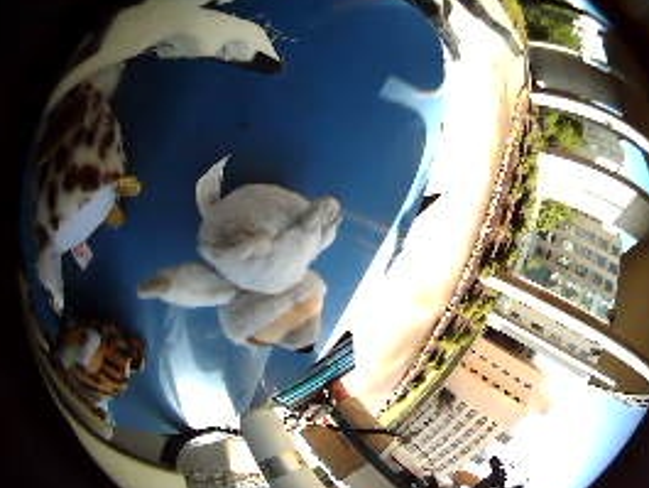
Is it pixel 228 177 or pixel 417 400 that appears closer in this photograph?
pixel 228 177

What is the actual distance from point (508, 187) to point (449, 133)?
3607 mm

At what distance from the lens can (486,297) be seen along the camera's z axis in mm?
3940

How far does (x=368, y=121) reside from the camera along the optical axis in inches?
6.63

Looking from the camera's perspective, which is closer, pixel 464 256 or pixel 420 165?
pixel 420 165

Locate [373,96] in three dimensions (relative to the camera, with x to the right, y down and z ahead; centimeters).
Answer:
(4.8, -15.7, 15.8)

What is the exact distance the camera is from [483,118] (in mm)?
2025

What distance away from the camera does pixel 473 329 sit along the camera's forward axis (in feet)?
13.411

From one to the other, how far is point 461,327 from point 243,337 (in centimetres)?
569.8

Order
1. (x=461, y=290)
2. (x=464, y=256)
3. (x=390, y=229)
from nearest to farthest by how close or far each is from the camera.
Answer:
1. (x=390, y=229)
2. (x=464, y=256)
3. (x=461, y=290)

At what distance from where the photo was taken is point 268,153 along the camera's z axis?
138 mm

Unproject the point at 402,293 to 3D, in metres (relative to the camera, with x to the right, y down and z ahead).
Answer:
(1.005, 0.648, 2.228)

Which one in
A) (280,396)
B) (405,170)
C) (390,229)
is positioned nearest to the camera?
(405,170)

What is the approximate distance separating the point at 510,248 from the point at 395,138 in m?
5.895

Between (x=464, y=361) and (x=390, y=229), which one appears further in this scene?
(x=464, y=361)

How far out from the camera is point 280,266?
10.9 centimetres

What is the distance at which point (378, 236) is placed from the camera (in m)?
0.245

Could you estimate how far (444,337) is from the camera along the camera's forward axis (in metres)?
3.831

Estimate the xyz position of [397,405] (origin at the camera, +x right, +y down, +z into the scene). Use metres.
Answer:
(1.837, 4.449, 3.738)

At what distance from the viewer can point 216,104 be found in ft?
0.339

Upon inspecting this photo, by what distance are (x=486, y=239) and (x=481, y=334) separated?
10.008 feet

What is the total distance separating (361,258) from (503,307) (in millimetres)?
6359

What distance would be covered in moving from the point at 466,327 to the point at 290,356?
5.647m
